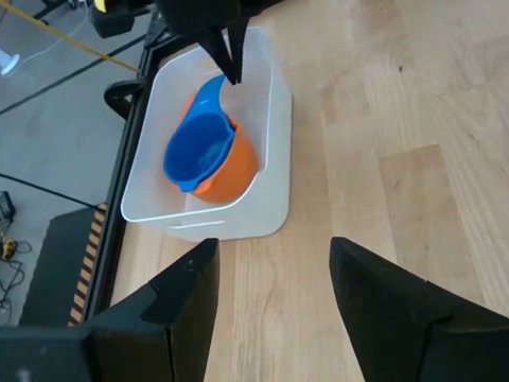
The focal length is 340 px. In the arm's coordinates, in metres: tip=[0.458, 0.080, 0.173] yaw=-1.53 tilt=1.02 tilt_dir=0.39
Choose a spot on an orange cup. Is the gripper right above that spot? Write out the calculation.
Orange cup: pixel (233, 175)
Where the gripper would land: (382, 341)
Gap right in the image ≈ -0.094 m
Gap up in the image ≈ 0.144 m
Image right, in the arm's axes = (cos(yaw), sin(yaw)) = (cos(-1.53), sin(-1.53)) = (0.041, -0.999)
Image up, in the arm's axes = (-sin(yaw), cos(yaw)) = (0.999, 0.041)
Move = gap right × image right + gap up × image up = -0.094 × (0.041, -0.999) + 0.144 × (0.999, 0.041) = (0.140, 0.100) m
Target = tip + move = (0.458, 0.080) + (0.140, 0.100) = (0.598, 0.180) m
Distance to move = √(0.140² + 0.100²) = 0.172 m
Lined up (within 0.02 m)? 0.172 ≥ 0.02, so no
